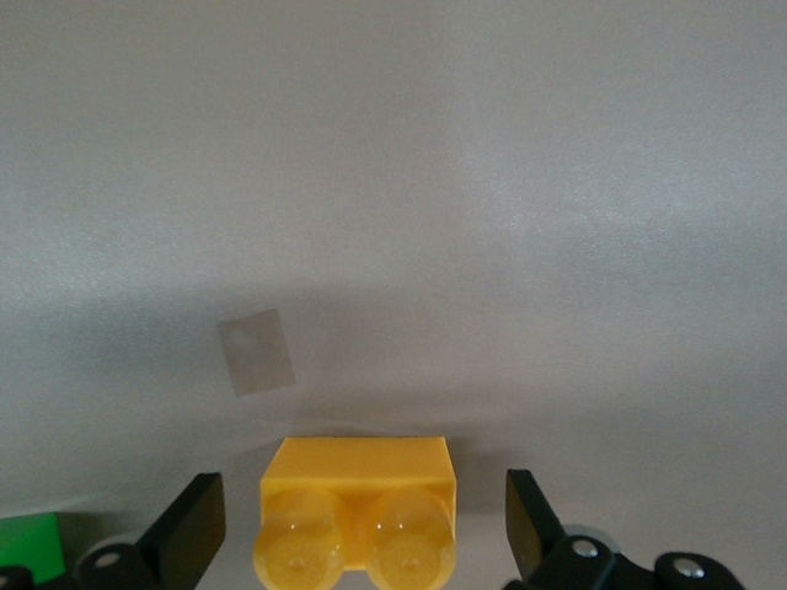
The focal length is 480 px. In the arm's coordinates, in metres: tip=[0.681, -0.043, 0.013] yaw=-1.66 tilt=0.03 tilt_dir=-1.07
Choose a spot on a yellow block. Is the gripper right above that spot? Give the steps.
Yellow block: pixel (358, 509)
Going straight down, the gripper lands at: (367, 480)
Gap right in the image ≈ -0.002 m
Gap up in the image ≈ -0.003 m
Image right, in the arm's axes = (cos(yaw), sin(yaw)) = (cos(-1.66), sin(-1.66)) = (-0.089, -0.996)
Image up, in the arm's axes = (-sin(yaw), cos(yaw)) = (0.996, -0.089)
Move = gap right · image right + gap up · image up = -0.002 · (-0.089, -0.996) + (-0.003) · (0.996, -0.089) = (-0.003, 0.002) m
New position = tip + move = (0.681, -0.043) + (-0.003, 0.002) = (0.678, -0.041) m
Length of the move = √((-0.003)² + 0.002²) = 0.004 m
Lined up (within 0.02 m)? 0.004 < 0.02, so yes
